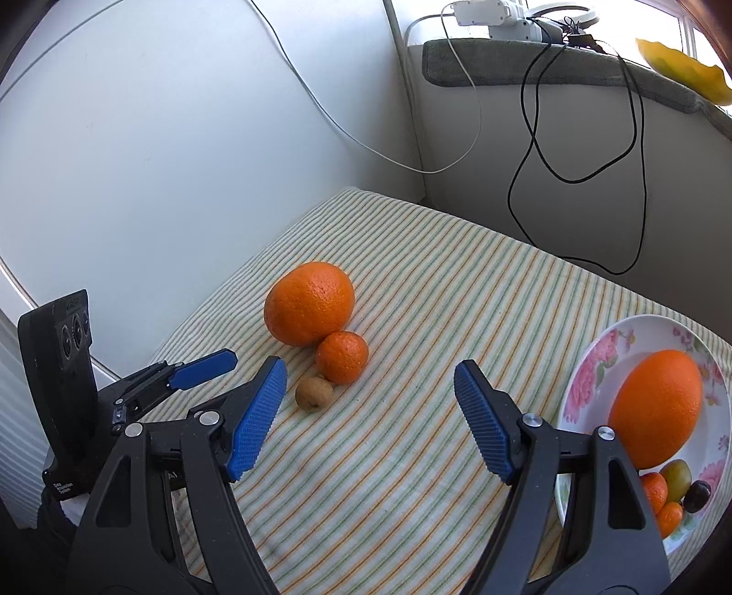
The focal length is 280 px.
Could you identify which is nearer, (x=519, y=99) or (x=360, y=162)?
(x=519, y=99)

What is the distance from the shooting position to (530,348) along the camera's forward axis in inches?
6.81

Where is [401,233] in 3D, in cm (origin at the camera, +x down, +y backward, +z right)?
(-5.8, -29.0, 3.6)

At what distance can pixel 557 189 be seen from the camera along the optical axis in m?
0.330

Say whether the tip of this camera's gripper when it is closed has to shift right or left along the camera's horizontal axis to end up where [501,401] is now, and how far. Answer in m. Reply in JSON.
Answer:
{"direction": "right", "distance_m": 0.043}

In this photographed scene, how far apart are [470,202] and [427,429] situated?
42.5cm

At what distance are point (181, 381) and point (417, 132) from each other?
19.83 inches

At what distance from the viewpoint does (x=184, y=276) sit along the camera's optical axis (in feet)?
0.918

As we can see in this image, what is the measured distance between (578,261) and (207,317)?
0.546m

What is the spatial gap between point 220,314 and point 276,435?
157mm

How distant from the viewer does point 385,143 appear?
41.9 cm

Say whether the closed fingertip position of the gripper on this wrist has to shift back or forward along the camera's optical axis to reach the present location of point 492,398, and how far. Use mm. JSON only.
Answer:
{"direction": "back", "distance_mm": 47}

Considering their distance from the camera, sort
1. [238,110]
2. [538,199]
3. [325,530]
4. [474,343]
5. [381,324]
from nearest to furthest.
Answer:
[325,530]
[474,343]
[381,324]
[238,110]
[538,199]

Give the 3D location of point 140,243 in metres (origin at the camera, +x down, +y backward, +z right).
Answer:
(-0.048, -0.224, -0.240)

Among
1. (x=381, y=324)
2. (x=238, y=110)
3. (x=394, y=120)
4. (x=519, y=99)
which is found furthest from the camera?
(x=394, y=120)

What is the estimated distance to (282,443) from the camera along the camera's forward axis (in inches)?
6.65

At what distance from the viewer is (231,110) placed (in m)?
0.237

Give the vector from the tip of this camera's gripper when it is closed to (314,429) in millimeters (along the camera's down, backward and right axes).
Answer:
(60, -45, -37)

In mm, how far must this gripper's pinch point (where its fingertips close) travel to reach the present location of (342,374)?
60

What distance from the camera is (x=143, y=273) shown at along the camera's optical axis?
0.781ft

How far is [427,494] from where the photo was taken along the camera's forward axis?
13.0cm

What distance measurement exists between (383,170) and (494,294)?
0.315 meters

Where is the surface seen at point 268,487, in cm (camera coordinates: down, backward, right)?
(13.5, -14.9, -6.7)

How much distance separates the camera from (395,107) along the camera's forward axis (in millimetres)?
397

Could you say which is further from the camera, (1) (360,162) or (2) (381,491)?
(1) (360,162)

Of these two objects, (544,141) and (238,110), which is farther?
(544,141)

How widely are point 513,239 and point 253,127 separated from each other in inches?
11.98
